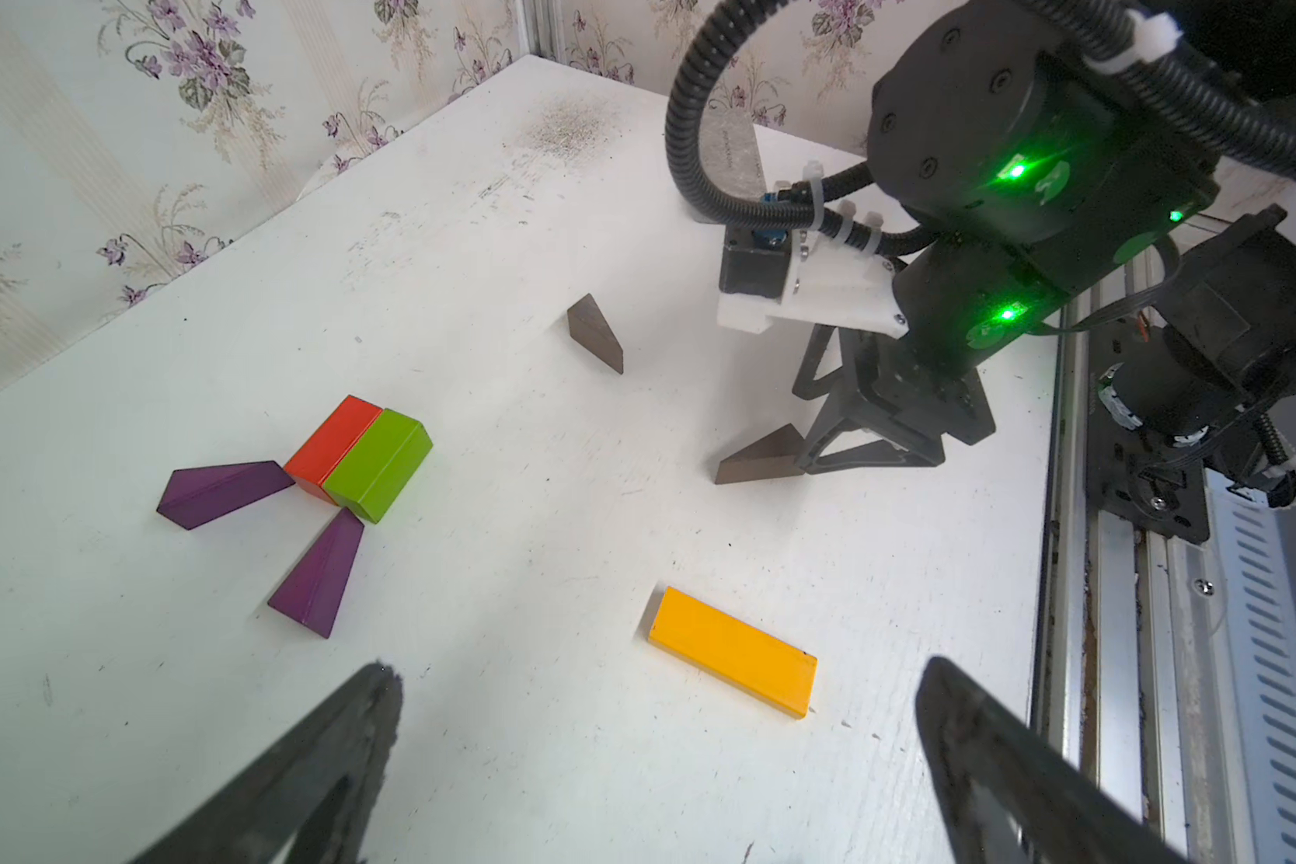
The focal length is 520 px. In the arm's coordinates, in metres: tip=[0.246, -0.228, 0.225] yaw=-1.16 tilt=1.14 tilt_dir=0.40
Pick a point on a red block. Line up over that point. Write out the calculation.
Red block: pixel (343, 428)
Where the gripper would land: (654, 783)
Error right in the image ≈ -0.204 m
Error up in the image ≈ 0.176 m
Image right, in the arm's axes = (cos(yaw), sin(yaw)) = (cos(-1.16), sin(-1.16)) = (0.399, -0.917)
Image up, in the arm's axes = (-sin(yaw), cos(yaw)) = (0.917, 0.399)
Move = error right × image right + error up × image up = -0.204 × (0.399, -0.917) + 0.176 × (0.917, 0.399) = (0.080, 0.257) m
New position = tip + move = (0.246, -0.228) + (0.080, 0.257) = (0.326, 0.029) m
Distance to move = √(0.080² + 0.257²) = 0.269 m
Lined up already (within 0.02 m)? 0.269 ≥ 0.02, so no
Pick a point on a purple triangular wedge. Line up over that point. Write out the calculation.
Purple triangular wedge: pixel (311, 590)
Where the gripper would land: (654, 783)
Error right in the image ≈ -0.187 m
Error up in the image ≈ 0.079 m
Image right, in the arm's axes = (cos(yaw), sin(yaw)) = (cos(-1.16), sin(-1.16)) = (0.399, -0.917)
Image up, in the arm's axes = (-sin(yaw), cos(yaw)) = (0.917, 0.399)
Move = error right × image right + error up × image up = -0.187 × (0.399, -0.917) + 0.079 × (0.917, 0.399) = (-0.002, 0.203) m
New position = tip + move = (0.246, -0.228) + (-0.002, 0.203) = (0.244, -0.025) m
Distance to move = √((-0.002)² + 0.203²) = 0.203 m
Lined up already (within 0.02 m)? 0.203 ≥ 0.02, so no
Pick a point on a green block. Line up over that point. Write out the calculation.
Green block: pixel (395, 444)
Where the gripper would land: (654, 783)
Error right in the image ≈ -0.167 m
Error up in the image ≈ 0.165 m
Image right, in the arm's axes = (cos(yaw), sin(yaw)) = (cos(-1.16), sin(-1.16)) = (0.399, -0.917)
Image up, in the arm's axes = (-sin(yaw), cos(yaw)) = (0.917, 0.399)
Move = error right × image right + error up × image up = -0.167 × (0.399, -0.917) + 0.165 × (0.917, 0.399) = (0.085, 0.219) m
New position = tip + move = (0.246, -0.228) + (0.085, 0.219) = (0.331, -0.009) m
Distance to move = √(0.085² + 0.219²) = 0.235 m
Lined up already (within 0.02 m)? 0.235 ≥ 0.02, so no
